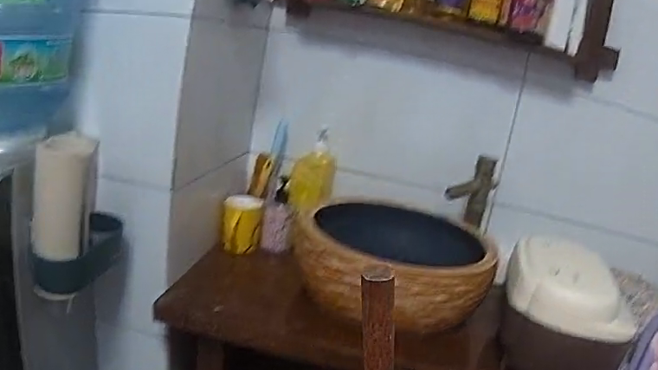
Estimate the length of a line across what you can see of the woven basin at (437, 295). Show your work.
Physical size ≈ 35.7 cm
Edges: (294, 249), (492, 283)
Size in pixels = √((492 − 294)² + (283 − 249)²) = 201 px
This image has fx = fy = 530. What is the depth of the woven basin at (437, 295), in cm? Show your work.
Distance from the camera = focal length × physical size ÷ size in pixels = 530 × 35.7 ÷ 201 = 94.1 cm
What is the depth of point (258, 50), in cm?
113.0
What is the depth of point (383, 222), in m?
1.15
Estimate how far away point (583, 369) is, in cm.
82.5
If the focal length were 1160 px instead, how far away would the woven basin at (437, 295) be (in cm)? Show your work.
Distance from the camera = focal length × physical size ÷ size in pixels = 1160 × 35.7 ÷ 201 = 206.0 cm
